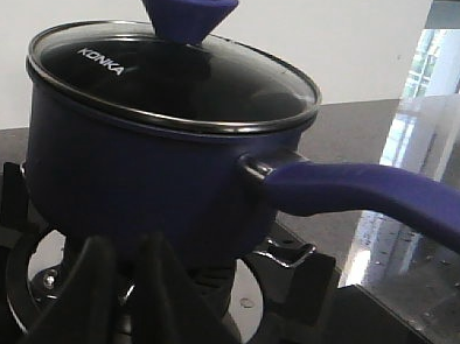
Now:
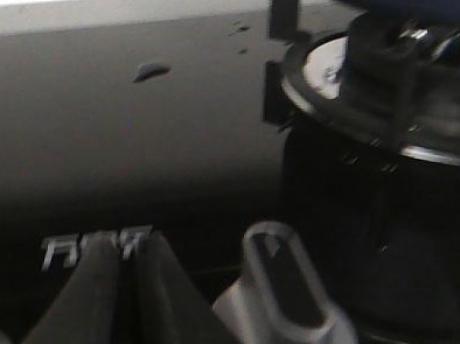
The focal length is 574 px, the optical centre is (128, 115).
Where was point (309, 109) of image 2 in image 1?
[25, 327]
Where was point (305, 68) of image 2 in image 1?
[31, 264]
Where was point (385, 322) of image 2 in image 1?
out of view
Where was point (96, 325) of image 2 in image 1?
on the gripper
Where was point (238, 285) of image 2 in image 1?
out of view
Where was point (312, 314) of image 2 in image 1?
out of view
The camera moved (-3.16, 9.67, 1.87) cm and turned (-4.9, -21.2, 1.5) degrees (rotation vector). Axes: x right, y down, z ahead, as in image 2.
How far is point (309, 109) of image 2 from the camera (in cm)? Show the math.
Same point in image 1: (25, 327)
Lens distortion: small
Corrected for the turn = (25, 327) rotated by (4.9, 21.2, -1.5) degrees = (245, 273)
Parallax in y = 273 − 109 = 164 px
Pixels from centre = 273 − 115 = 158 px
Depth = (focal length × move down − pixels from centre × move ahead) ÷ parallax = (574 × 9.67 − 158 × 1.87) ÷ 164 = (5550.58 − 295.46) ÷ 164 = 5255.12 ÷ 164 = 32.0 cm
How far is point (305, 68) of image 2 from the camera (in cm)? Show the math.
Same point in image 1: (31, 264)
Lens distortion: small
Corrected for the turn = (31, 264) rotated by (4.9, 21.2, -1.5) degrees = (249, 213)
Parallax in y = 213 − 68 = 145 px
Pixels from centre = 213 − 115 = 98 px
Depth = (focal length × move down − pixels from centre × move ahead) ÷ parallax = (574 × 9.67 − 98 × 1.87) ÷ 145 = (5550.58 − 183.26) ÷ 145 = 5367.32 ÷ 145 = 37.0 cm
